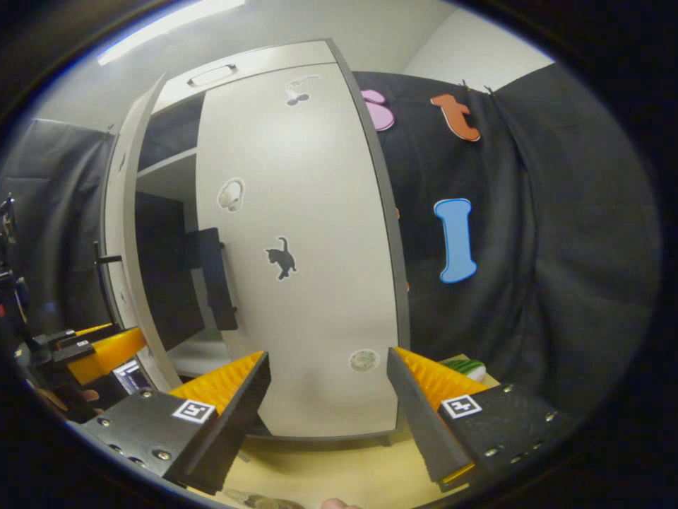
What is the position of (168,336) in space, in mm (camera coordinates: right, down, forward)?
(-405, 221, 389)

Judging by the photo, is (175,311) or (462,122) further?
(462,122)

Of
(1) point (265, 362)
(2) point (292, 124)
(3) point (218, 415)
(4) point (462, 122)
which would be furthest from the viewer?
(4) point (462, 122)

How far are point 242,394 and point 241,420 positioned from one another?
16mm

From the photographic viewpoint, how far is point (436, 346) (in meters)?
0.688

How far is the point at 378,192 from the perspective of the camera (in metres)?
0.269

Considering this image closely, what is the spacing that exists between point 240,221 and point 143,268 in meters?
0.320

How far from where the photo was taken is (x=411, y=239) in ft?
2.141

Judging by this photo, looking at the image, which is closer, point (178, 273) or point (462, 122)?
point (178, 273)

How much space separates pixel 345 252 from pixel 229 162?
0.218 metres

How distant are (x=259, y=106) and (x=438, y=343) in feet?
2.908

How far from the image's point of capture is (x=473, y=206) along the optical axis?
63.9cm

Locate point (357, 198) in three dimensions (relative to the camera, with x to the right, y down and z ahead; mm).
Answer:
(23, -79, 271)

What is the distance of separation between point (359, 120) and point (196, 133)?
48.0 centimetres

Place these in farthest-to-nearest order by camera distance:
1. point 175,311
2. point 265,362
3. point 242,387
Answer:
point 175,311
point 265,362
point 242,387

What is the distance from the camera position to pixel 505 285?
65.2 centimetres

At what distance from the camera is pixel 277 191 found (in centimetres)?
27.2

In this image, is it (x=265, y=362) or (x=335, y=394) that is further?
(x=335, y=394)

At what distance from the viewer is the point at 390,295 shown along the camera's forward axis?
27.8 cm

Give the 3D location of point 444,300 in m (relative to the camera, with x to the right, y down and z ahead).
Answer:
(0.349, 0.169, 0.668)

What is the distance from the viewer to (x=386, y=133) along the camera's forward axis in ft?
2.029

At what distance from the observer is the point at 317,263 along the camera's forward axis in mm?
278

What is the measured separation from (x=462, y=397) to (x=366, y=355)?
23.8 cm
